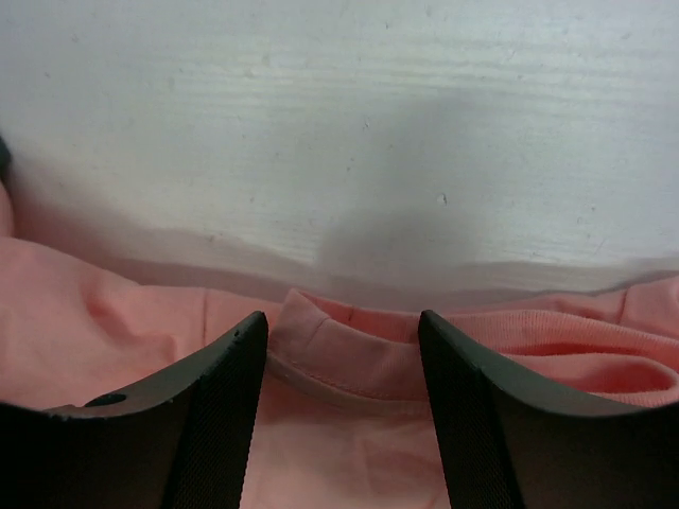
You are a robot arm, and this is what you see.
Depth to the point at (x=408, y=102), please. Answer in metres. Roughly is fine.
Roughly 0.15 m from the viewpoint.

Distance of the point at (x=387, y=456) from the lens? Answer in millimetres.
Roughly 153 mm.

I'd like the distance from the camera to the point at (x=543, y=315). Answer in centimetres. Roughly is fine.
The camera is 15 cm from the point at (x=543, y=315).

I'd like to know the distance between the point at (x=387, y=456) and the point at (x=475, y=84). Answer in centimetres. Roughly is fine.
They're about 14 cm apart.

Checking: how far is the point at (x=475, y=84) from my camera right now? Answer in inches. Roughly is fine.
Close to 6 in.

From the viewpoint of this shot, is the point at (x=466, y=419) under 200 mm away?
Yes.

